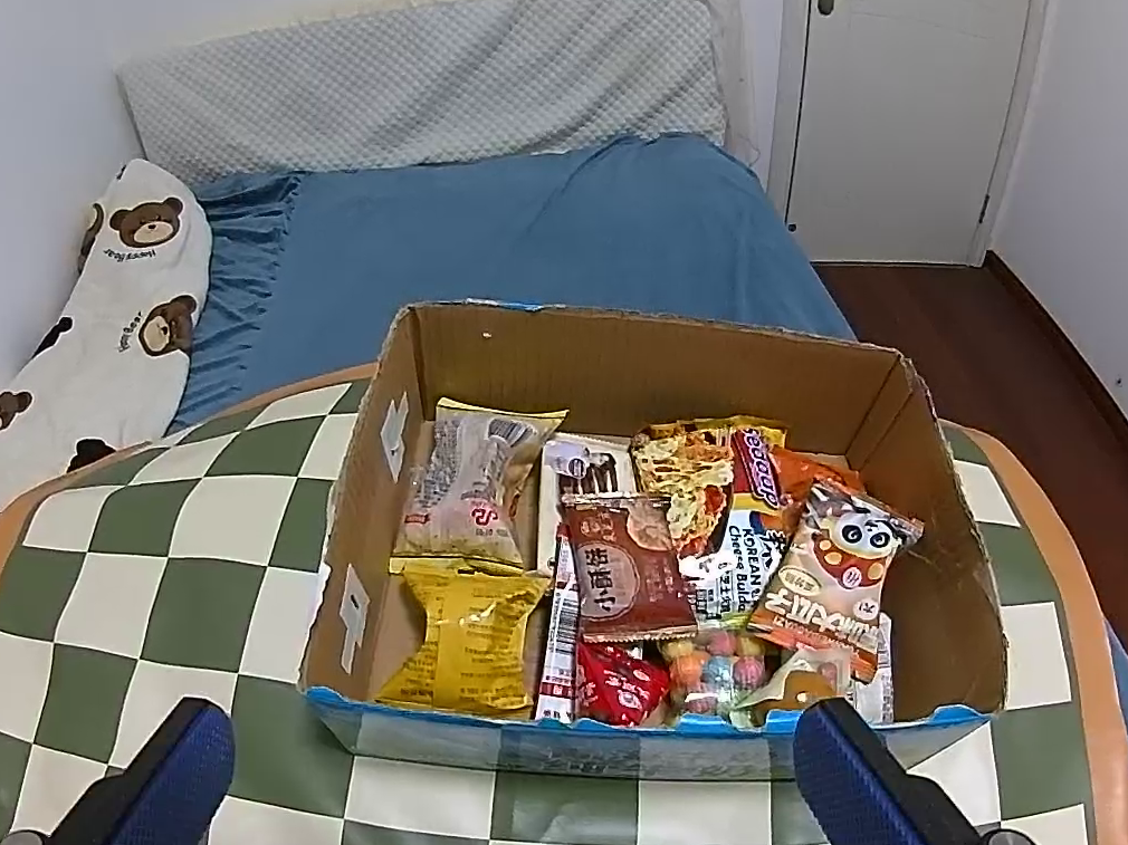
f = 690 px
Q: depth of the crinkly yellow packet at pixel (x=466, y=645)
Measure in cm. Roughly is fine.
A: Approx. 39 centimeters
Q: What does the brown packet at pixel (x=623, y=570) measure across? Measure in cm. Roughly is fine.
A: Approx. 6 centimeters
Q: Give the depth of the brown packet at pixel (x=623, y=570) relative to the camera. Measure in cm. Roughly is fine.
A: Approx. 41 centimeters
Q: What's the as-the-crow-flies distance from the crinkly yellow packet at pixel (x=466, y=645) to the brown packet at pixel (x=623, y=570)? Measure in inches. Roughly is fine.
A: Approx. 4 inches
